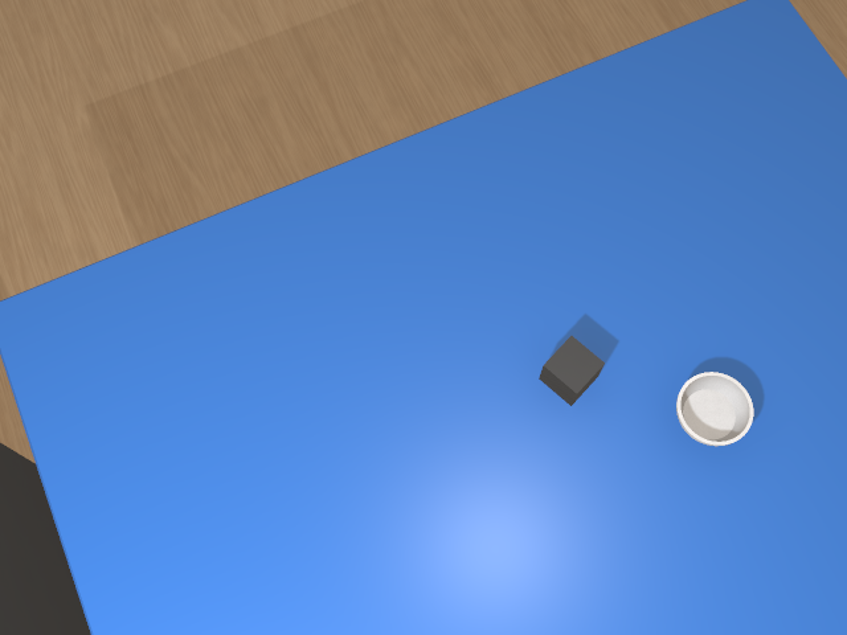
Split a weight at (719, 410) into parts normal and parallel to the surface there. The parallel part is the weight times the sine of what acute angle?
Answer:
0 degrees
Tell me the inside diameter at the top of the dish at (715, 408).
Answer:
51 millimetres
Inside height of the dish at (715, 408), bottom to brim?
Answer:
17 millimetres
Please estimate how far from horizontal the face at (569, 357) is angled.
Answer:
0 degrees
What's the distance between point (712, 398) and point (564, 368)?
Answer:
121 millimetres
